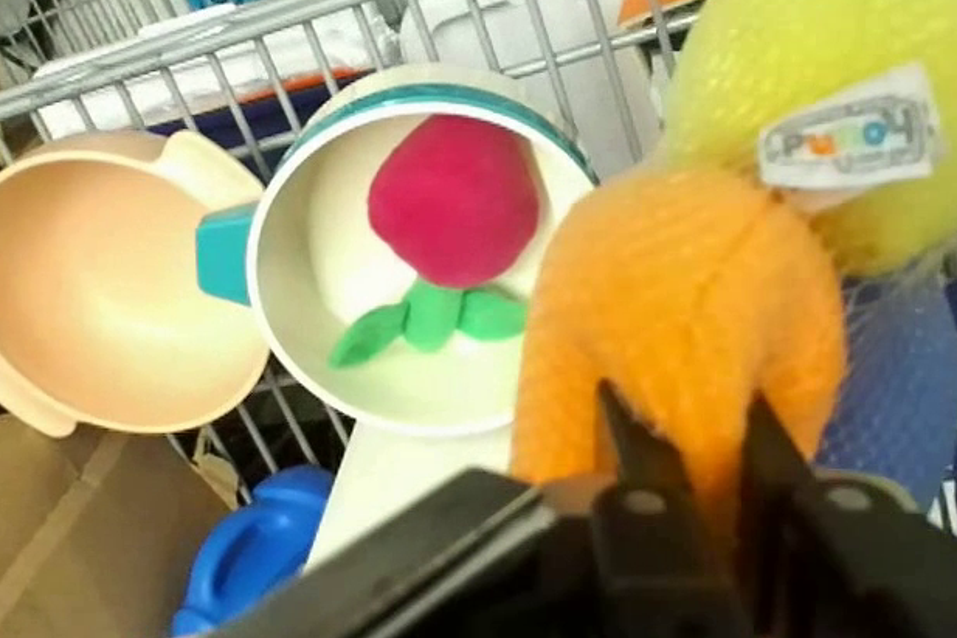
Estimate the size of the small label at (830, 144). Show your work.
Real size ≈ 2.6 cm
Endpoints: (759, 166), (935, 114)
Apparent size = √((935 − 759)² + (166 − 114)²) = 184 px
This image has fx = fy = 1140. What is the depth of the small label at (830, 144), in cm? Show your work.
Distance from the camera = focal length × real size / apparent size = 1140 × 2.6 / 184 = 16.1 cm
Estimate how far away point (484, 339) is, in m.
0.446
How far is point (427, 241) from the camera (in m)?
0.394
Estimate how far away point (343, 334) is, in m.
0.430
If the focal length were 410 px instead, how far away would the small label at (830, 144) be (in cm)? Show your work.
Distance from the camera = focal length × real size / apparent size = 410 × 2.6 / 184 = 5.8 cm
